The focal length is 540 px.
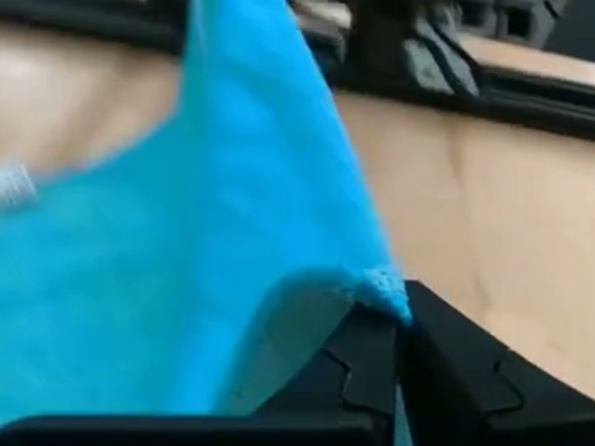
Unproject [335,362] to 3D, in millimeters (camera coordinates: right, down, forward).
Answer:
(5, 18, 71)

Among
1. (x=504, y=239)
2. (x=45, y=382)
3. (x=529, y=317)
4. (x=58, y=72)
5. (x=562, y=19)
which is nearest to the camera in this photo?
(x=45, y=382)

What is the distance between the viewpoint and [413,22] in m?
0.40

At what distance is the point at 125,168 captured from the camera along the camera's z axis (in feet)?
1.03

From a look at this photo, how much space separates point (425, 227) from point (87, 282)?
0.19m

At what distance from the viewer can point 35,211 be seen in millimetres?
289

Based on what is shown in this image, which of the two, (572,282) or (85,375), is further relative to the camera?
(572,282)

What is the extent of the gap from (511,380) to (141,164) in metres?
0.28

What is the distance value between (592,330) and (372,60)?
0.26 m

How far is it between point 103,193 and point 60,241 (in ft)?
0.13

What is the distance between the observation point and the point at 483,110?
0.43m

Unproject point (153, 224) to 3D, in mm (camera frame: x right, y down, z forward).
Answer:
(-74, 1, 285)

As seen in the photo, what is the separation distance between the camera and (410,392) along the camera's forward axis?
89mm

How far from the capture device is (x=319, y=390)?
6.3 cm

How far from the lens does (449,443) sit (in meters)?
0.07

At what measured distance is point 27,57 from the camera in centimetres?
40.9

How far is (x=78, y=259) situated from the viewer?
0.27 m

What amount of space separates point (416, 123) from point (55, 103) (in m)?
0.26

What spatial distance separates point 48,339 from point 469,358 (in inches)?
8.24

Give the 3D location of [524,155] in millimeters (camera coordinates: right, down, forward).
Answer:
(179, -53, 408)

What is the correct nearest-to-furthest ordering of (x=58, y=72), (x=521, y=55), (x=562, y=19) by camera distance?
(x=58, y=72) → (x=521, y=55) → (x=562, y=19)

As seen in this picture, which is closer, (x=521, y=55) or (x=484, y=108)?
(x=484, y=108)

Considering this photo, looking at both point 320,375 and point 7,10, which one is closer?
point 320,375
